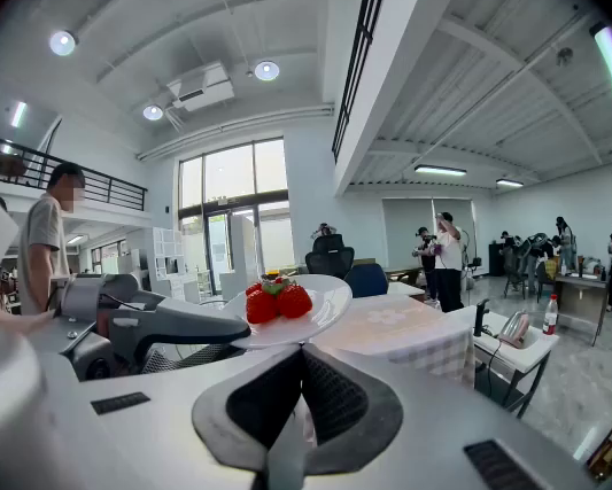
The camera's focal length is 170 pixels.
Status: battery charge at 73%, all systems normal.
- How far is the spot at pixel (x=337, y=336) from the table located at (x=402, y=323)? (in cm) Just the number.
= 29
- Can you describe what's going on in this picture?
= A wide-angle view from a gripper shows a bright, high-ceilinged room with tables, chairs and several people, and a white plate of red strawberry-like items just ahead.
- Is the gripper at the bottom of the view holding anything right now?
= No, it looks empty.
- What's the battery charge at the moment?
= 73%
